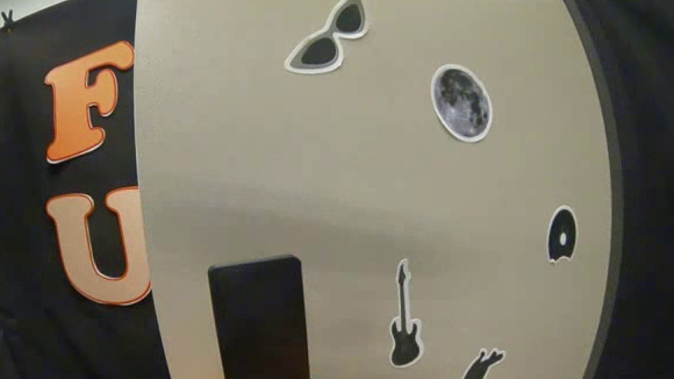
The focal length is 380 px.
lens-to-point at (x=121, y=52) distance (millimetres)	800
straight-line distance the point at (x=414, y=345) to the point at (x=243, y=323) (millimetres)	123
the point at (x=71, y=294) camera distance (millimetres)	762
